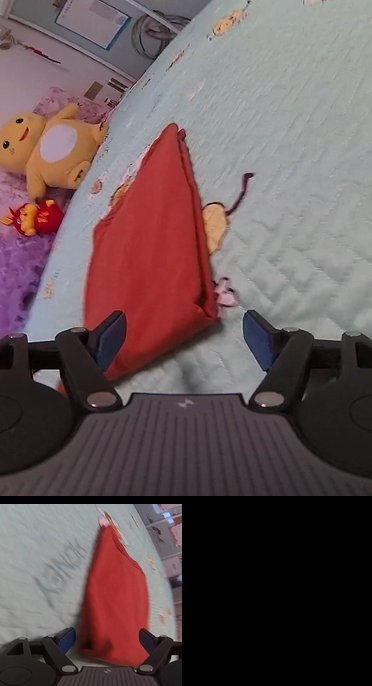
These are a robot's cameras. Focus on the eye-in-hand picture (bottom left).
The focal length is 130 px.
1. what depth is the red garment at pixel (114, 591) at
23.2 cm
2. what depth is the pale green quilt at pixel (20, 548) at
12.5 cm
3. what depth is the point at (155, 504) at
164.6 cm
4. what depth is the point at (69, 571) at
17.8 cm
5. what depth is the point at (11, 643) at
9.7 cm
6. what depth is the point at (86, 540) at
23.2 cm
